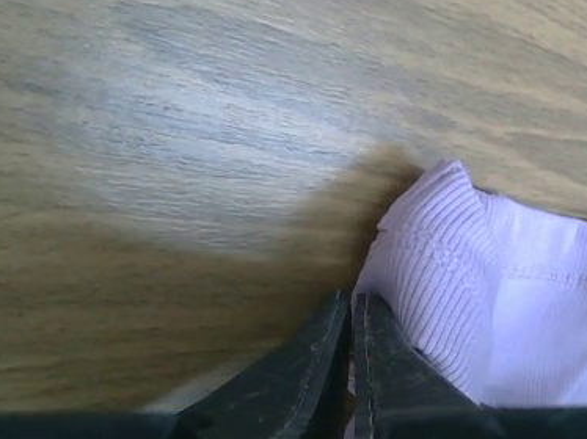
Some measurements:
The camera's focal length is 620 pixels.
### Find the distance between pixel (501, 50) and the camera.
16.7cm

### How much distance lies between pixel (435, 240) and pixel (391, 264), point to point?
1.2cm

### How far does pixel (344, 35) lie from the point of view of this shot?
14.1cm

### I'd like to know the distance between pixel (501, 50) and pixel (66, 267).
12.4cm

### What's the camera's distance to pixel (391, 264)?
13.8cm

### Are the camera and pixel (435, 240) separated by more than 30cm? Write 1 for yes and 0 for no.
0

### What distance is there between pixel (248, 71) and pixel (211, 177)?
2.4cm

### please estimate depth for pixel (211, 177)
13.4cm

